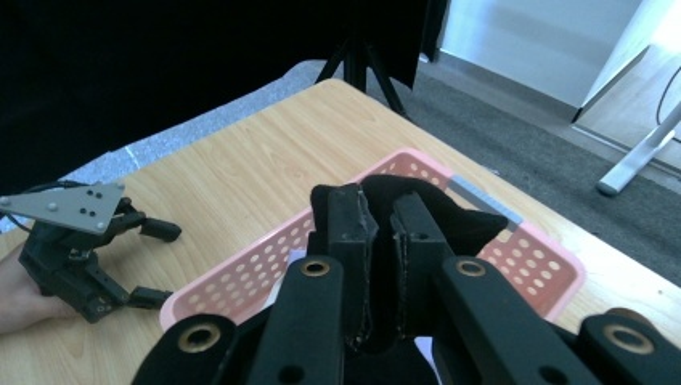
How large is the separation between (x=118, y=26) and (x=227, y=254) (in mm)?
1024

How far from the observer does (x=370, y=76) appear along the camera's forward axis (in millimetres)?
1734

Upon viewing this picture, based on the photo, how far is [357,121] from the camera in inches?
21.99

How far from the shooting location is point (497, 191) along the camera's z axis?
452 millimetres

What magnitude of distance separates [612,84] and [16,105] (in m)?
2.39

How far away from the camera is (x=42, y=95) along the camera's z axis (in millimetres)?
1051

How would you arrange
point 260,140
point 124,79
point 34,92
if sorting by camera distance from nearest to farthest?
point 260,140 → point 34,92 → point 124,79

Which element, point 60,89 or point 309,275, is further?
point 60,89

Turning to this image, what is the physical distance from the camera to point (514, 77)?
1.63 m

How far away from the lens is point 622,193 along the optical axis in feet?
4.14

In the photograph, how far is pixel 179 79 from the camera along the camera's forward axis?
1268mm

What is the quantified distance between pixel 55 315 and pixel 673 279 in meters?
1.47

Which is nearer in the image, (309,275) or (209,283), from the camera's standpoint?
(309,275)

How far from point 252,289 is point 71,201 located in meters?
0.17

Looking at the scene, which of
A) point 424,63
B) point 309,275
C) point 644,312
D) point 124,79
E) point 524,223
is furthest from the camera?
point 424,63

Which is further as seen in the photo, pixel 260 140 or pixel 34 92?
pixel 34 92

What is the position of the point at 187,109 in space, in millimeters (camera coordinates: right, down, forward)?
(-600, -324, 1367)

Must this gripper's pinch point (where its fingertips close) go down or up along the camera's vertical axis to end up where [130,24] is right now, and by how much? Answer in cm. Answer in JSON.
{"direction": "up", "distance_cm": 52.3}

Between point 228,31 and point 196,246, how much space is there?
1092mm

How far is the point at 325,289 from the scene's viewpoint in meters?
0.06

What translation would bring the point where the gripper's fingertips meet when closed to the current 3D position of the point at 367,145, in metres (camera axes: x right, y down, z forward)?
(0.031, -0.076, 0.407)

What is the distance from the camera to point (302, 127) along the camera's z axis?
550 millimetres

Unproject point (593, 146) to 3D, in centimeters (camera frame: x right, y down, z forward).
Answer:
(104.4, -18.7, 142.6)

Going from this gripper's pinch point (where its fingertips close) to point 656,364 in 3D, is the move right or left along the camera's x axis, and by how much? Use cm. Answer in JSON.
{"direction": "right", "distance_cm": 3.4}

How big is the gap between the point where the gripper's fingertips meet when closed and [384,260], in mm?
28

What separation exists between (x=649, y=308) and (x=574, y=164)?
1.21 metres

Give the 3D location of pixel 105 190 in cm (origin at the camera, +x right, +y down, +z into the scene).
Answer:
(-21.2, -0.2, 31.4)
